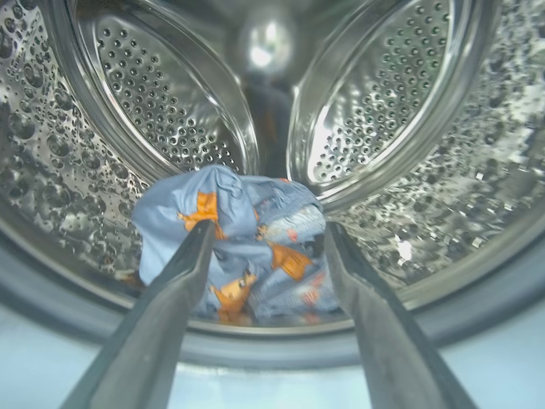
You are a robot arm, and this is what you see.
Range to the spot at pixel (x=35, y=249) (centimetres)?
Somewhere near 19.0 cm.
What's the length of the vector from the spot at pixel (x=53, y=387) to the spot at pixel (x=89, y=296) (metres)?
About 0.057 m apart.
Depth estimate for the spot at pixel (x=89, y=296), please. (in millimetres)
Maybe 195 mm.
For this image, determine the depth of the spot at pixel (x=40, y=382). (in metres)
That's 0.149 m.
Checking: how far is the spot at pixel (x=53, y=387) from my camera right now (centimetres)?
Depth: 15.2 cm.
